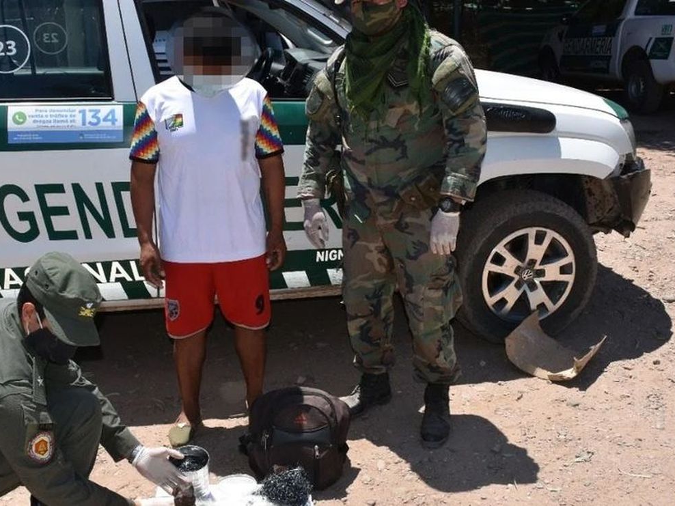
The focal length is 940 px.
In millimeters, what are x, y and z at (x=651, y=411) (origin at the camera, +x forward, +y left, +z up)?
(4216, -1387, -701)

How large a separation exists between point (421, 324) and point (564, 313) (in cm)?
124

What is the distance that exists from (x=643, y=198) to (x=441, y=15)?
1211cm

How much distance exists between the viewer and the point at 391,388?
14.6 feet

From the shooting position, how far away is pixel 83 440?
9.41ft

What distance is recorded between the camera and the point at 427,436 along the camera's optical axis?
3949 mm

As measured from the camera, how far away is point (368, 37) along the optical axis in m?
3.62

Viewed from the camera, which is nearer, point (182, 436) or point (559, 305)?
point (182, 436)

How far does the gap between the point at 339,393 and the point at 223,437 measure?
65cm

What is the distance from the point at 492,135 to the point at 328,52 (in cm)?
84

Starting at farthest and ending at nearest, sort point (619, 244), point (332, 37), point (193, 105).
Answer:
point (619, 244) > point (332, 37) > point (193, 105)

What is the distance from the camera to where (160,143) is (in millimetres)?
3518

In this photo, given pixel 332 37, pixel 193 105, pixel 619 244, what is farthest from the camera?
pixel 619 244

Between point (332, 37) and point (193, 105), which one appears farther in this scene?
point (332, 37)

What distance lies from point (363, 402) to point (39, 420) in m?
1.89

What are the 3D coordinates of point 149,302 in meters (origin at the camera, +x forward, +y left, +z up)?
(4.20, 0.84, -0.22)

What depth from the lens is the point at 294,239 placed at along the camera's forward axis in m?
4.28

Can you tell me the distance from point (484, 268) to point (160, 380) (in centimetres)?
166

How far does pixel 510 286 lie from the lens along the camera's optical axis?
4623 millimetres

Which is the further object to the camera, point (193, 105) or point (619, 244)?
point (619, 244)

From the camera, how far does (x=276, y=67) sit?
4.46m

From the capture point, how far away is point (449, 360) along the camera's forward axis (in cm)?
392

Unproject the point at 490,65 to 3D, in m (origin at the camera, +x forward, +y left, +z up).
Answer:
(14.80, -2.38, 2.93)
